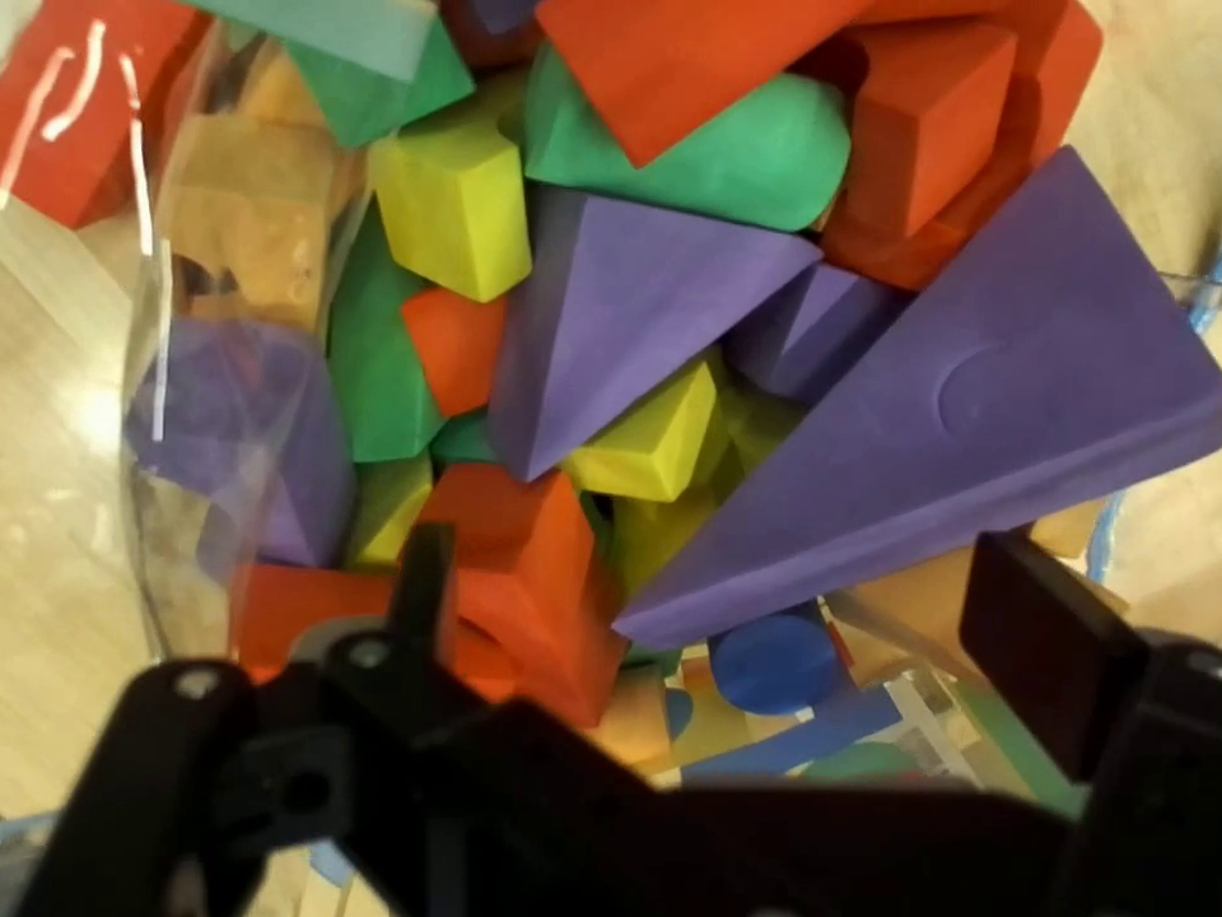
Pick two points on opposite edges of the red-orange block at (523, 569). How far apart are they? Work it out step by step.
True size: about 8.5 cm
Opposite edges: (476, 463), (592, 724)
Size in the image = sqrt((592 - 476)^2 + (724 - 463)^2) = 286 px
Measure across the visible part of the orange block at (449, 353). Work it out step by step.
True size: about 2.3 cm
Opposite edges: (415, 348), (496, 360)
Size in the image = sqrt((496 - 415)^2 + (360 - 348)^2) = 82 px
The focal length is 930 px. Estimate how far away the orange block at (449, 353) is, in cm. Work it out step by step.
Distance from the camera = focal length * true size / size in the image = 930 * 2.3 / 82 = 26.1 cm
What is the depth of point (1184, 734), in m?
0.094
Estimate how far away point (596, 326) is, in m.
0.233
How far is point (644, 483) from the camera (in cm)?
25.0
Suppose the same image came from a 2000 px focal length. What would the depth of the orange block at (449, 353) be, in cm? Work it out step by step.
Distance from the camera = focal length * true size / size in the image = 2000 * 2.3 / 82 = 56.1 cm
